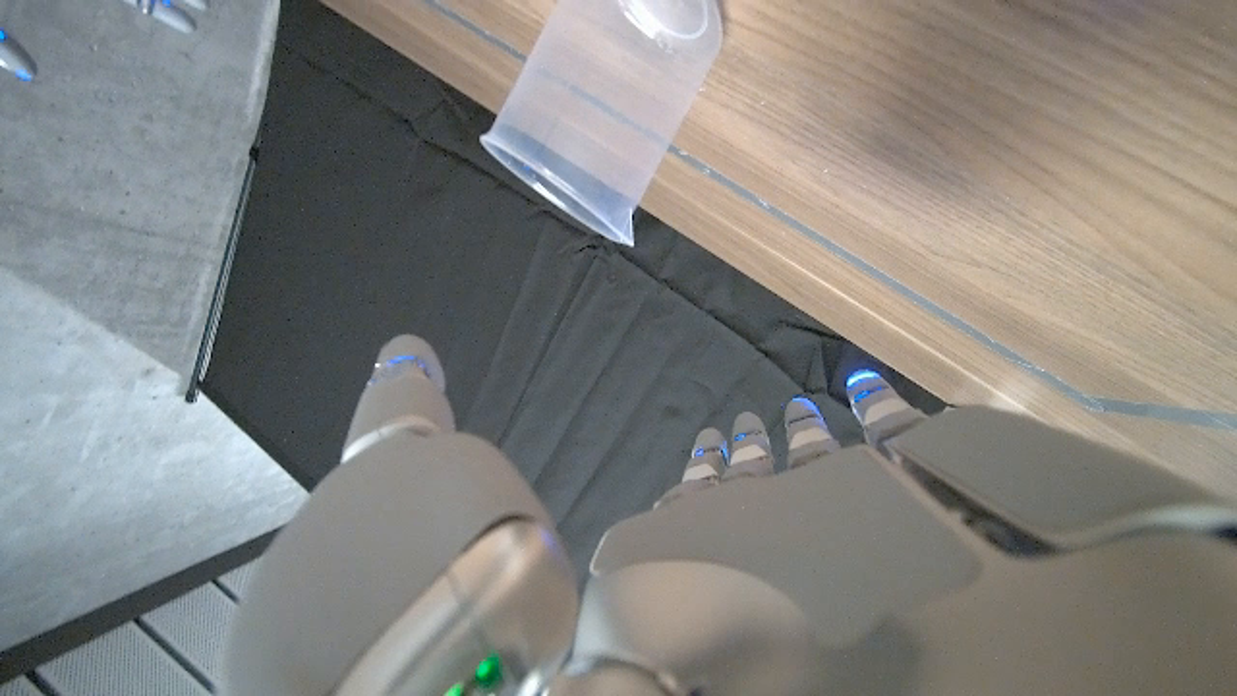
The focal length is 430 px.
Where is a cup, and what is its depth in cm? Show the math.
Location: (600, 107)
Opposite edges: (527, 59), (679, 127)
Span in the image = √((679 - 527)² + (127 - 59)²) = 167 px
True span ≈ 6.4 cm
Depth = focal length · true span / span in the image = 430 · 6.4 / 167 = 16.5 cm
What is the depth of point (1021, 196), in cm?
16.4
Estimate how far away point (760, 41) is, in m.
0.17
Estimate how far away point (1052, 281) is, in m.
0.20
